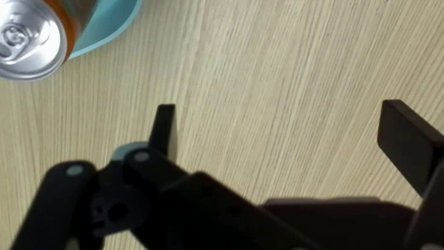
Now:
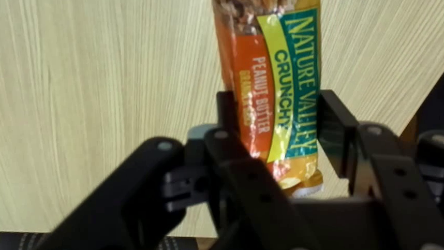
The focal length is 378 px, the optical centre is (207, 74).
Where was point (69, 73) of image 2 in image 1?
out of view
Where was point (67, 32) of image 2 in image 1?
out of view
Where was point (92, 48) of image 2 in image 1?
[1, 163]
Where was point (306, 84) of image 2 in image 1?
moved
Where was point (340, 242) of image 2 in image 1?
on the gripper
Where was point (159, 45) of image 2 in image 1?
hidden
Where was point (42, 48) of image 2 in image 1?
out of view
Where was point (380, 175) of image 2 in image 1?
on the gripper
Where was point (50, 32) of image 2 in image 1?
out of view
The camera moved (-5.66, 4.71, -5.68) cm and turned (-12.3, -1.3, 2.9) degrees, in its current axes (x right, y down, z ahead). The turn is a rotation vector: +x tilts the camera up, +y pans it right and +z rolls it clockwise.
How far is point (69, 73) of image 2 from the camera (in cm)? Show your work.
In image 1: out of view, so can't triangulate
Estimated depth ≈ 47.1 cm
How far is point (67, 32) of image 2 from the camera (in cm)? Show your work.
In image 1: out of view, so can't triangulate
Estimated depth ≈ 43.2 cm
